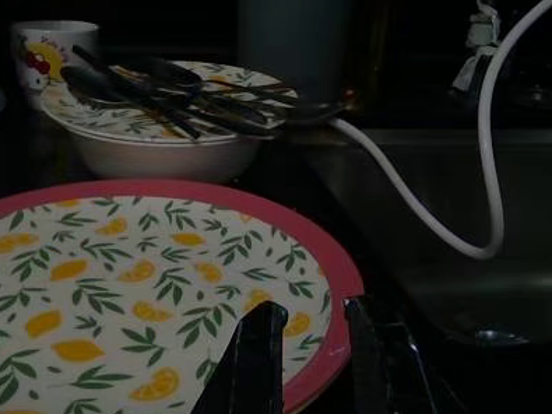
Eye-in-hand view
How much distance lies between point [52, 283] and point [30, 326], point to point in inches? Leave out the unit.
1.3
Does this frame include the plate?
yes
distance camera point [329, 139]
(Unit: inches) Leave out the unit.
24.2
